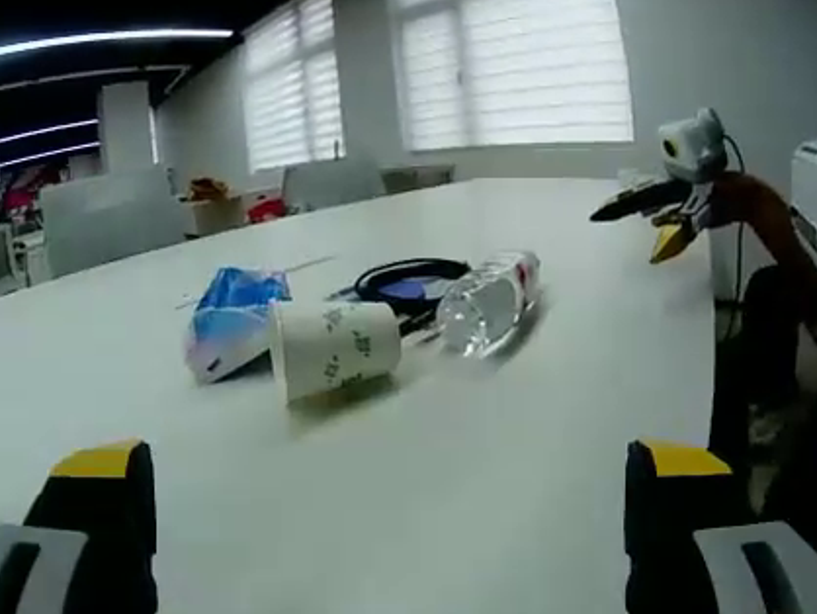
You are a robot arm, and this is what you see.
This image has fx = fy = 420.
To push the bottle at pixel [481, 307] away from the paper cup, should I put my hand on the left or right side of the bottle at pixel [481, 307], as seen from the camera?
[A] left [B] right
A
Suppose a robot labels objects in order along a horizontal pass, and the paper cup gets a later label than the bottle at pixel [481, 307]. Did it start at the left or right?
[A] left [B] right
B
